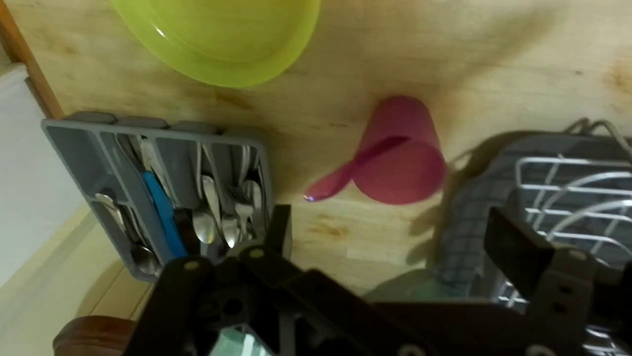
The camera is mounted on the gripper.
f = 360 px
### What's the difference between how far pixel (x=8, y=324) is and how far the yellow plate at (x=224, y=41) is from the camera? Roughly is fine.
approx. 14 in

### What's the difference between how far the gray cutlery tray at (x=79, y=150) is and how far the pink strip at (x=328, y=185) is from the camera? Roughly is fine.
approx. 7 in

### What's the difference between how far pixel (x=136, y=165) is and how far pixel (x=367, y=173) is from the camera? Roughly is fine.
approx. 5 in

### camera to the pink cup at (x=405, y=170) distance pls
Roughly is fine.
approx. 13 in

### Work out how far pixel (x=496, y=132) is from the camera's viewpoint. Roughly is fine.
approx. 14 in

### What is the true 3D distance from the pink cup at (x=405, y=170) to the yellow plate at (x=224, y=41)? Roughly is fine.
approx. 8 in

